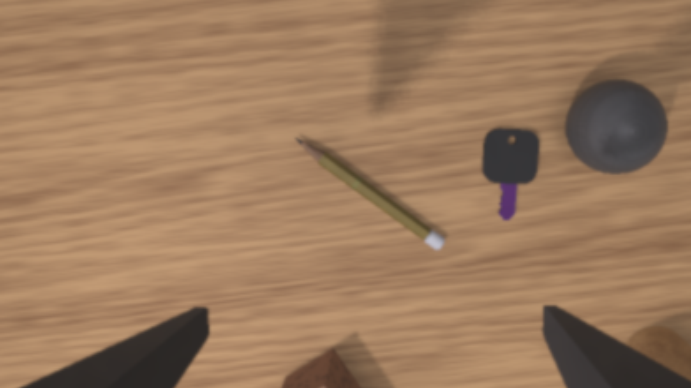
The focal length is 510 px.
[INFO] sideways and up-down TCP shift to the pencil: 8 millimetres to the left and 12 millimetres up
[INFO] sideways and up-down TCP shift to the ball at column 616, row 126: 94 millimetres to the right and 48 millimetres up
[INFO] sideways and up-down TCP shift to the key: 58 millimetres to the right and 27 millimetres up
